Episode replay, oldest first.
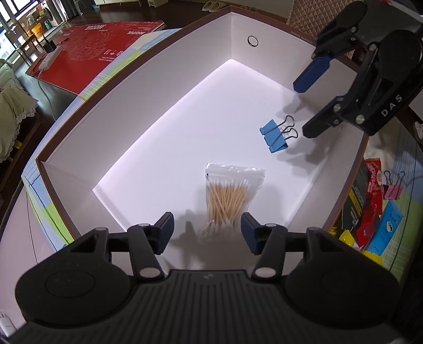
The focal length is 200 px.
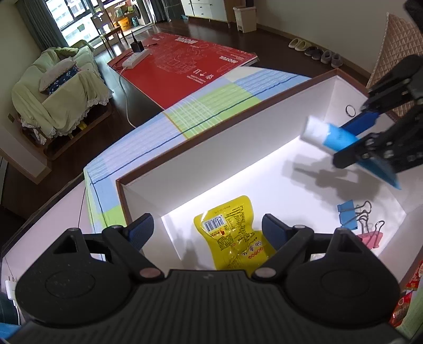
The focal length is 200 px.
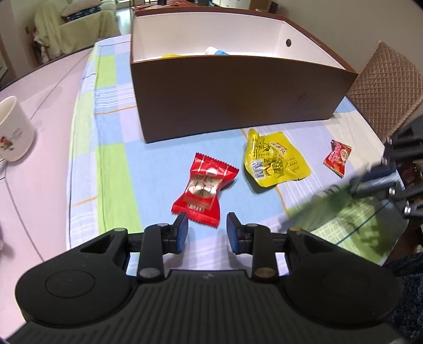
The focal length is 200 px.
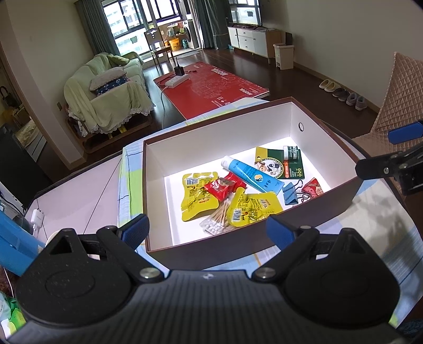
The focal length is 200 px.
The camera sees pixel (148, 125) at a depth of 205.7 cm.
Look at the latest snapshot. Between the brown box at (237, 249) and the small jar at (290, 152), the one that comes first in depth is the brown box.
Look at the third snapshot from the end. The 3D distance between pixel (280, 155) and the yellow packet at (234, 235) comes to 14.9 cm.
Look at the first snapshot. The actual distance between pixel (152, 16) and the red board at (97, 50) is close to 202.5 cm.
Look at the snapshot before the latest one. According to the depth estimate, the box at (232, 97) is 22.4 cm from the camera.
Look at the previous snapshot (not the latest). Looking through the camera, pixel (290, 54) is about 38.4 cm away.
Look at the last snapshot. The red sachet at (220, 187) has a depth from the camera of 38.3 cm.
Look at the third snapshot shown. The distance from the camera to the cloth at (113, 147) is 24.0 cm.
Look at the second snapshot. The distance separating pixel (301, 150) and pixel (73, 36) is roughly 461.1 cm.
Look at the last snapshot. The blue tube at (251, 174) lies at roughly 40.1 cm from the camera.
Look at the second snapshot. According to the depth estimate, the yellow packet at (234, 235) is 23.7 cm from the camera.
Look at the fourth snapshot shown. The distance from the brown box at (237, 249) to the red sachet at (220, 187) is 14.3 cm.
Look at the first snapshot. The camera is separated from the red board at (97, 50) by 54.2 cm.
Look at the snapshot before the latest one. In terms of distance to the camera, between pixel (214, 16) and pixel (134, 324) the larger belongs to pixel (214, 16).
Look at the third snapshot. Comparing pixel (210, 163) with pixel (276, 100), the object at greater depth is pixel (276, 100).
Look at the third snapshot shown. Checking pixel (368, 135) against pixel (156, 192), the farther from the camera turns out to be pixel (368, 135).
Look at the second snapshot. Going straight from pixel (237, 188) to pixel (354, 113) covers 22.9 cm.
